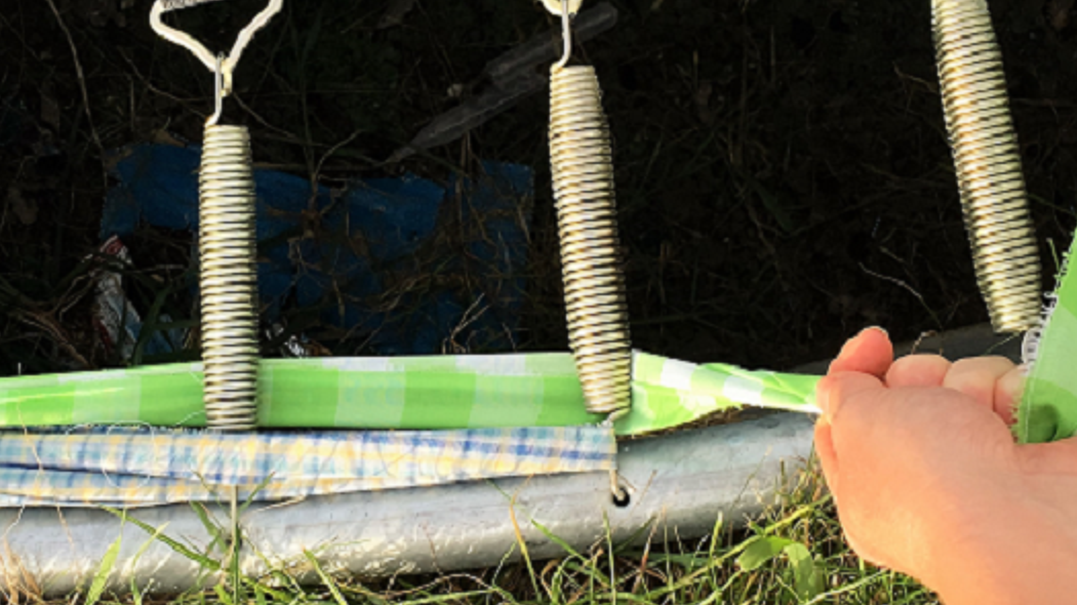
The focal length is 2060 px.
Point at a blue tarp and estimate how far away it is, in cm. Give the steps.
Pixel: (364, 247)
Opposite edges: (109, 197), (524, 279)
Apparent size = √((524 − 109)² + (279 − 197)²) = 423 px
Real size ≈ 20.3 cm
Distance = focal length × real size / apparent size = 2060 × 20.3 / 423 = 98.9 cm
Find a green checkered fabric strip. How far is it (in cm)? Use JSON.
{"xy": [284, 402], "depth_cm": 79.7}
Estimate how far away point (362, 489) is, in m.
0.781
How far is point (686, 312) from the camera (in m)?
0.987
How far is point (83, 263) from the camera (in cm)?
99.0
